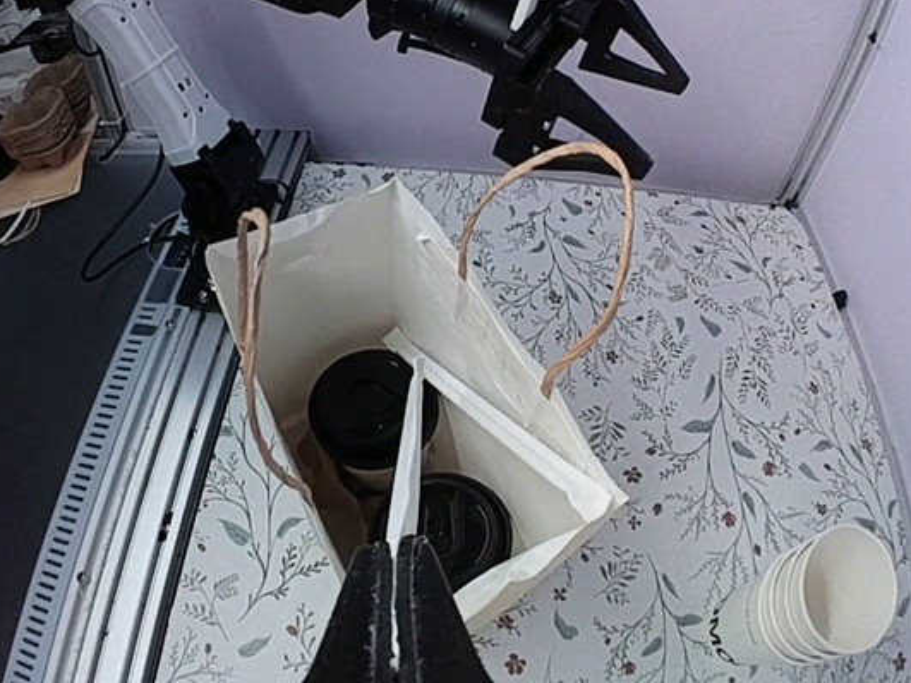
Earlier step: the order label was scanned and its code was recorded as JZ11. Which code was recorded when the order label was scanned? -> JZ11
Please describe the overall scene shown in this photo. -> An open white paper bag with twisted brown handles stands on a floral-patterned surface, holding items with black lids, while a dark gripper at the bottom of the view holds a white strip at the bag's edge. A stack of pale paper cups lies on its side to the right. Another robot arm with a black gripper is visible at the top, in front of pale lilac panels.
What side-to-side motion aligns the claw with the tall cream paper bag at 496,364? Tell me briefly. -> That's 0.05 m right.
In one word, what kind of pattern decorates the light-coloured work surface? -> Floral
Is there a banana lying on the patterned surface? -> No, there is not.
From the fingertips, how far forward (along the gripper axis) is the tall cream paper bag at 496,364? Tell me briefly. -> 0.18 m forward.
